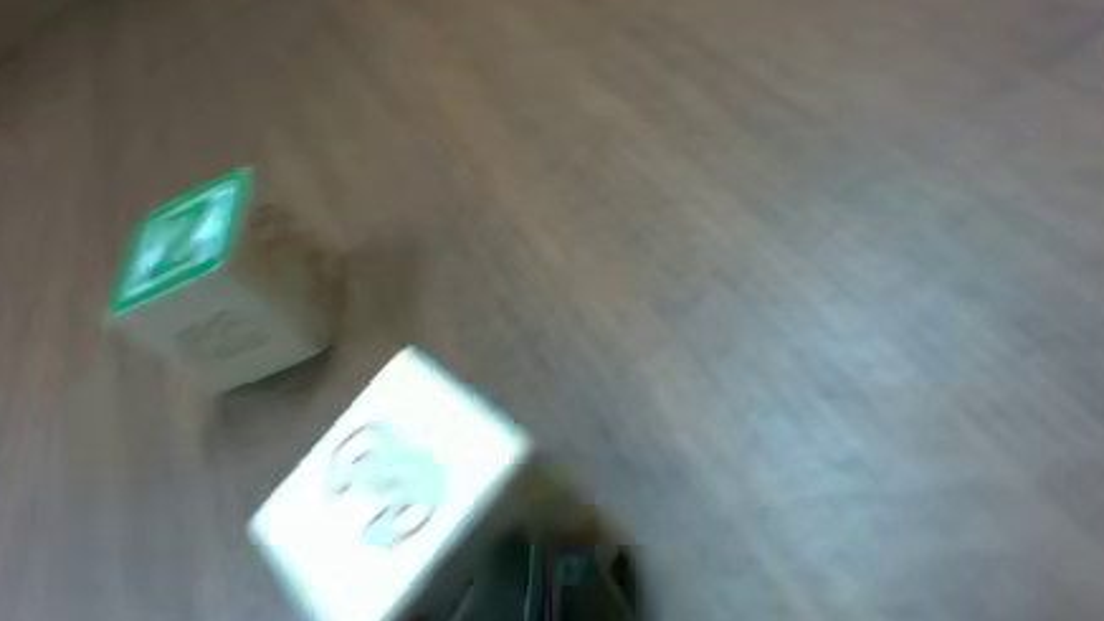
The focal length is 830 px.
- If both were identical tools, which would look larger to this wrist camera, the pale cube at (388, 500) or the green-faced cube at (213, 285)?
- The pale cube.
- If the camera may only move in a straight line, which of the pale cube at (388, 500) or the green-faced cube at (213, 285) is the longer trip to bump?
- The green-faced cube.
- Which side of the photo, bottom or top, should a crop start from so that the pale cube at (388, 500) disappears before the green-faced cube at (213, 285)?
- Bottom.
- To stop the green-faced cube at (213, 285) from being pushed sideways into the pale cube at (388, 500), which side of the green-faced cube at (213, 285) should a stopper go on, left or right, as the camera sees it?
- Right.
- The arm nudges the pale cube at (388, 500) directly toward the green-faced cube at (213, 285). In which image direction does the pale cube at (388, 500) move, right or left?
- Left.
